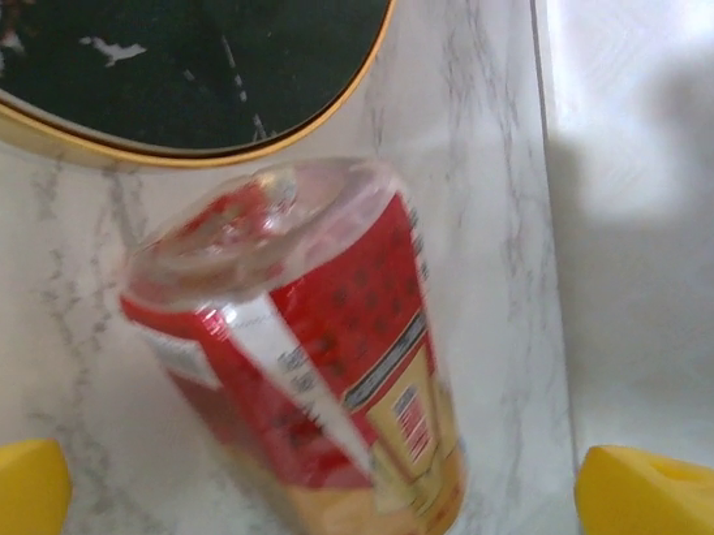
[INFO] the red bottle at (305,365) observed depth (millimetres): 89
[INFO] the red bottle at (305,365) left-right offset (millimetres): left: 3
